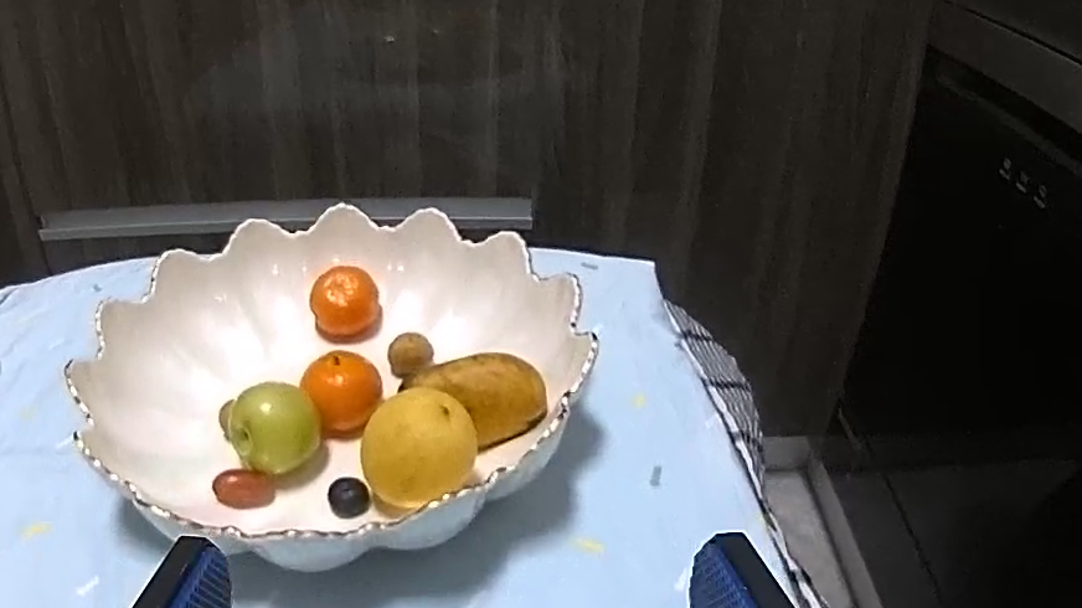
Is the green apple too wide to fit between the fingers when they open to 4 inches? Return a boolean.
false
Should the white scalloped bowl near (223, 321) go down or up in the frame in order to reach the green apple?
down
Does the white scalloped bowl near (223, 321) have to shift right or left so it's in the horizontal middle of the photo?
right
